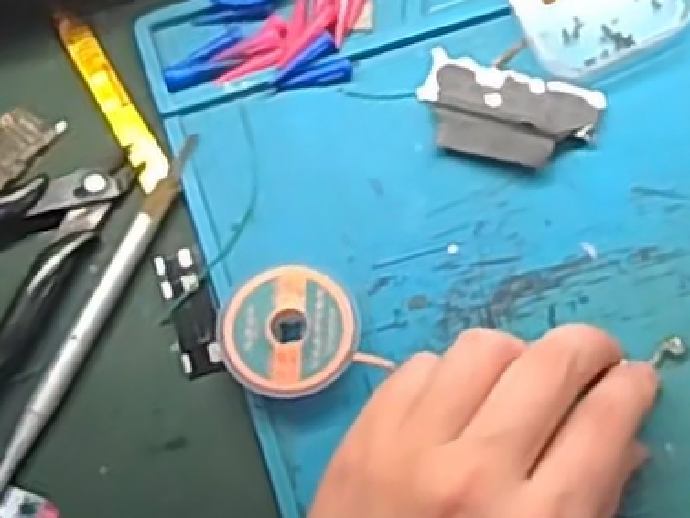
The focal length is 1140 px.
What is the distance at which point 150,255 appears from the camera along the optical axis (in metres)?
0.398

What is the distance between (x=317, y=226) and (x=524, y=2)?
0.357 feet

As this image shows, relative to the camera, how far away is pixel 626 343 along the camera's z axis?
1.230 feet

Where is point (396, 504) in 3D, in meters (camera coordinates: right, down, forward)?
(0.014, 0.067, 0.312)

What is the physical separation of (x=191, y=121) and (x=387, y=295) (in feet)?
0.307

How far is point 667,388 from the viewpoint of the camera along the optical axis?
0.368 metres

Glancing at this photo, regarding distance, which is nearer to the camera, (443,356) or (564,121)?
(443,356)

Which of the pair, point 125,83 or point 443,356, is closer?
point 443,356

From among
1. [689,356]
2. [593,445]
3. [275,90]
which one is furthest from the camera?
[275,90]

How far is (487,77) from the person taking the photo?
40.2cm

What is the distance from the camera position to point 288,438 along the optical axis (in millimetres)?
374

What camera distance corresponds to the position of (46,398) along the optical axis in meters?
0.382

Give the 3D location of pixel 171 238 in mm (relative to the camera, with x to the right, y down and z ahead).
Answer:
(-59, -7, 400)

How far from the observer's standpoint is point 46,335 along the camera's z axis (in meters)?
0.391

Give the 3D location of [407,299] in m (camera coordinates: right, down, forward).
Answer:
(0.021, 0.014, 0.385)

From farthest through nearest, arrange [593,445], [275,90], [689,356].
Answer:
[275,90]
[689,356]
[593,445]

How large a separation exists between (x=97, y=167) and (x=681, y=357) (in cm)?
21.1

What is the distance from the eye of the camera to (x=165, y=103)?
409 millimetres

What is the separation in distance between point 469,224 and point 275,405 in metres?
0.090

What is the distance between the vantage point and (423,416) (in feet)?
1.060

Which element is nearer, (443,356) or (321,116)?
(443,356)
